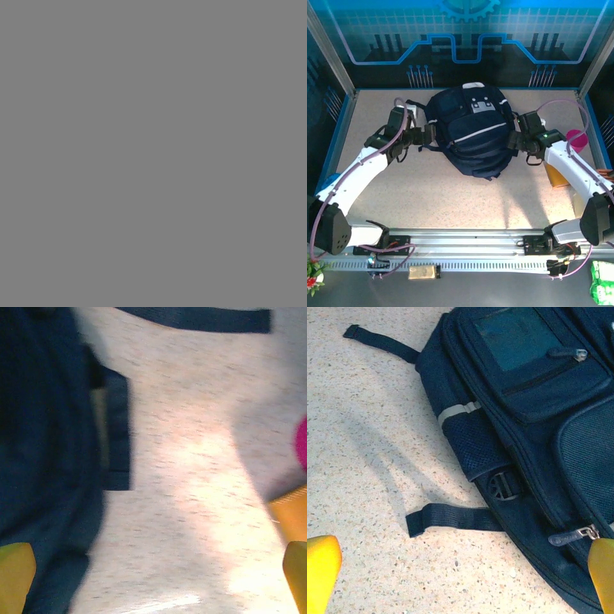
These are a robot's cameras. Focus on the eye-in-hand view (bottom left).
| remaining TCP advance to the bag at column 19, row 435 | 7.6 centimeters |
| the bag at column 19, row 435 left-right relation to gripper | Left |
